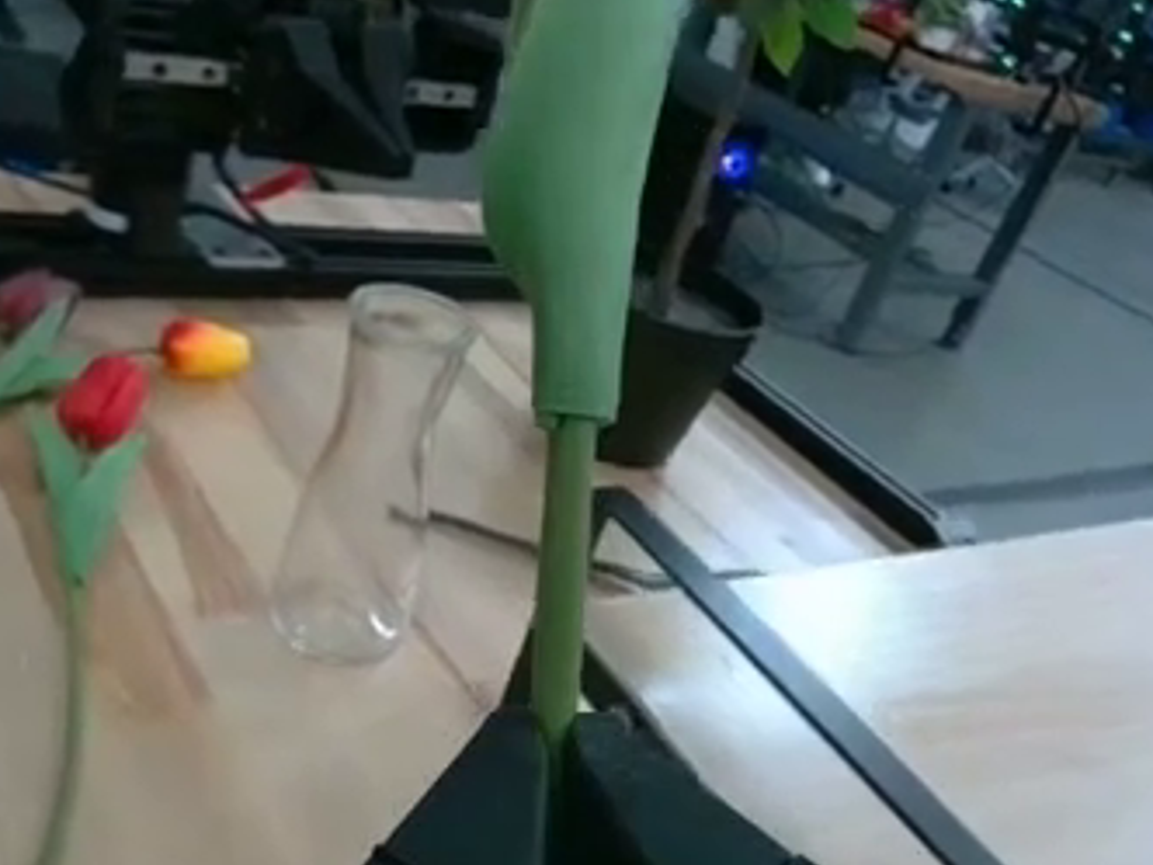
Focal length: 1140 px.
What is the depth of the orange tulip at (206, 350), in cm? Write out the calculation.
True size ≈ 4.8 cm
Opposite edges: (161, 350), (251, 350)
Size in the image = 251 − 161 = 90 px
Distance = focal length × true size / size in the image = 1140 × 4.8 / 90 = 60.8 cm
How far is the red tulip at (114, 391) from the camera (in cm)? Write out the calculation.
True size ≈ 4.7 cm
Opposite edges: (69, 437), (140, 366)
Size in the image = √((140 − 69)² + (437 − 366)²) = 100 px
Distance = focal length × true size / size in the image = 1140 × 4.7 / 100 = 53.6 cm
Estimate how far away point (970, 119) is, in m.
3.37
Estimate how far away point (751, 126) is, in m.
3.77
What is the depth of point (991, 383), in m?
3.70
